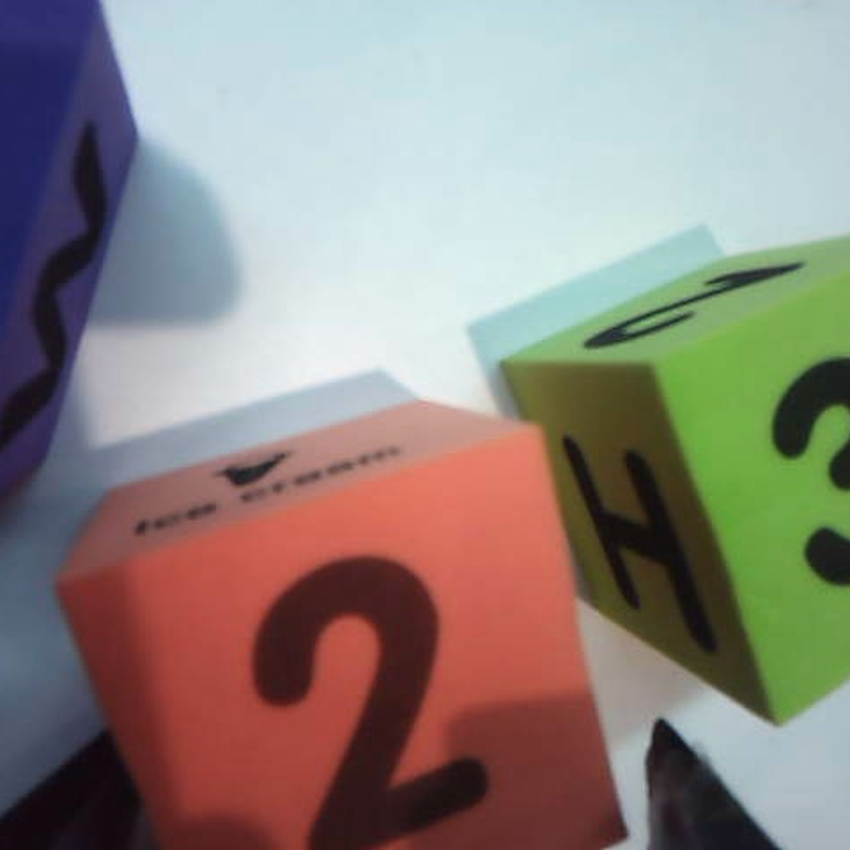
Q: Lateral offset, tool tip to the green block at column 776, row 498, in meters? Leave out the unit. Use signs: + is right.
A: 0.046
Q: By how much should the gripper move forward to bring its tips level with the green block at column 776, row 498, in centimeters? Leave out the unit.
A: 1.6
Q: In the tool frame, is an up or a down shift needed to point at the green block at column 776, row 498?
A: up
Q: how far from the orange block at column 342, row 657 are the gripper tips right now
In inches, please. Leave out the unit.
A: 0.8
